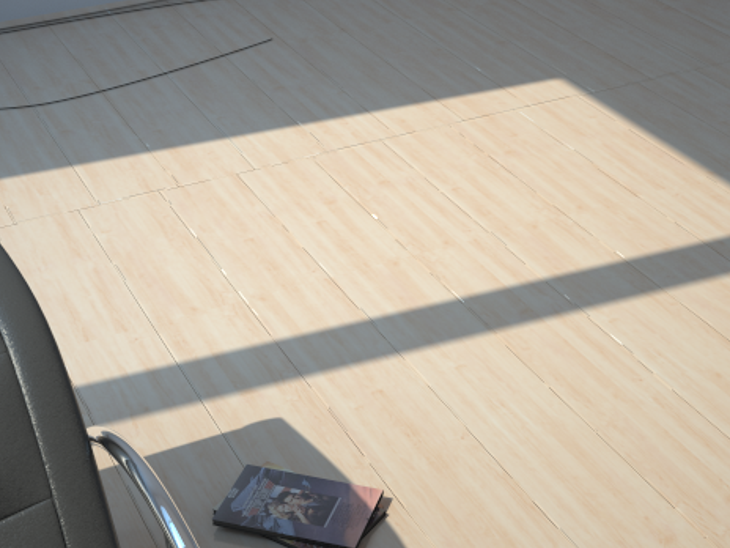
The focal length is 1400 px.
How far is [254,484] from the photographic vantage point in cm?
298

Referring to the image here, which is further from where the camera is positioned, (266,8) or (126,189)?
(266,8)

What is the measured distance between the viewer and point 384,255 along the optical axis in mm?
3860

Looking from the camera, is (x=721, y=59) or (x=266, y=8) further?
(x=266, y=8)

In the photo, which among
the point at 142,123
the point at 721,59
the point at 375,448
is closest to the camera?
the point at 375,448

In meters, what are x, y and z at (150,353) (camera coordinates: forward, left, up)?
(3.48, 0.53, -0.20)

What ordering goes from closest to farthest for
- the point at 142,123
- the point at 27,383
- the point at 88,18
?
1. the point at 27,383
2. the point at 142,123
3. the point at 88,18

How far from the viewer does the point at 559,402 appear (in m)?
3.25

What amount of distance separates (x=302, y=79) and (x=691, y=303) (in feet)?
6.19

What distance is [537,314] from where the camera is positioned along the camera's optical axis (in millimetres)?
3580

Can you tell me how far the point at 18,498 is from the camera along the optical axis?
2.18 metres

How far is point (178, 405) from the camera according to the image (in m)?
3.28

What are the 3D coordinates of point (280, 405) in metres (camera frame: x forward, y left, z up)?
(3.27, 0.20, -0.31)

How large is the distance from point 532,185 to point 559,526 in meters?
1.55

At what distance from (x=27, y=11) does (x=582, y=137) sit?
2.32 metres

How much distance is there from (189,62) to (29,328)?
2950mm

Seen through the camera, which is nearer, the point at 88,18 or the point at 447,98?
the point at 447,98

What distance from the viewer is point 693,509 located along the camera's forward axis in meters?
2.92

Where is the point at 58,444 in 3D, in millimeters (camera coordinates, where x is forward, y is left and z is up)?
(2216, 481, -268)

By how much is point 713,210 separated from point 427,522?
160 cm

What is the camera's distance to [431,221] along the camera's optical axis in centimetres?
402

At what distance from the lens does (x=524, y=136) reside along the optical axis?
4.50 meters

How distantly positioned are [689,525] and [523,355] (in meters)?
0.69
